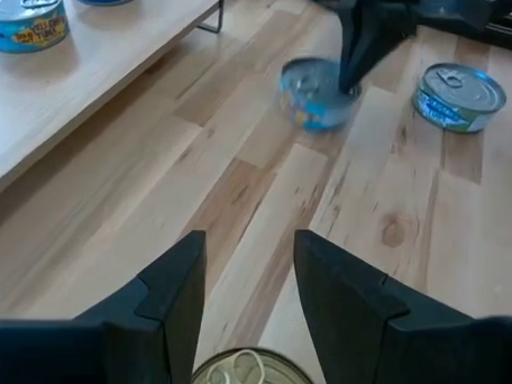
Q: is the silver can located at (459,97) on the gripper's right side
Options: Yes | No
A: Yes
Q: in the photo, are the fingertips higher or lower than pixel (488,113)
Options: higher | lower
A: lower
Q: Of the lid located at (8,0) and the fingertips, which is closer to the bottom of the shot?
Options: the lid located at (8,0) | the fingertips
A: the fingertips
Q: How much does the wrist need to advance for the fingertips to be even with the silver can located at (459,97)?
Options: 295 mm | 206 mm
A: 295 mm
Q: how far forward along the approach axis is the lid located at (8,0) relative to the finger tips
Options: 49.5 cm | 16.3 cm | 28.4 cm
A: 28.4 cm
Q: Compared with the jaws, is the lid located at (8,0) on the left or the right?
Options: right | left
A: left
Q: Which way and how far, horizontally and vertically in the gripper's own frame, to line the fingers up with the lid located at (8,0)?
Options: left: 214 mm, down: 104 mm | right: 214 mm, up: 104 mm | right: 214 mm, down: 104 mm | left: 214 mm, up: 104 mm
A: left: 214 mm, up: 104 mm
